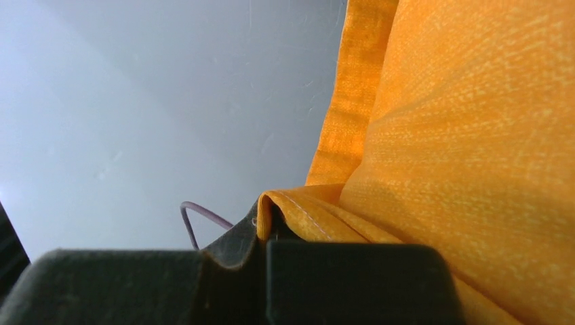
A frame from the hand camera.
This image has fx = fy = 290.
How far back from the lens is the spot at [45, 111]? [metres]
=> 0.635 m
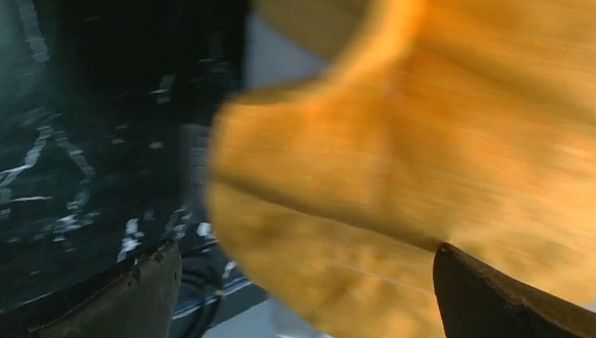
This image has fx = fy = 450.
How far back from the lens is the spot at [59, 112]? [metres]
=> 0.205 m
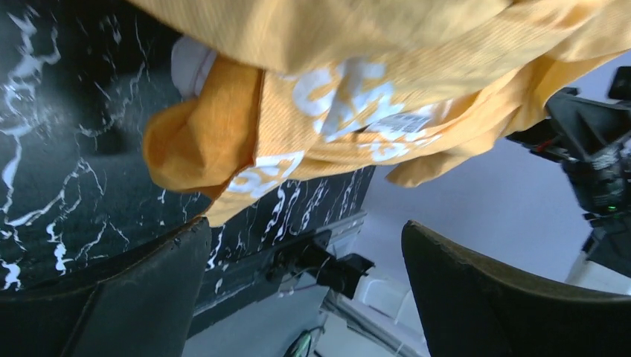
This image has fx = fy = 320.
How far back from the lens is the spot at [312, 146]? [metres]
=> 0.201 m
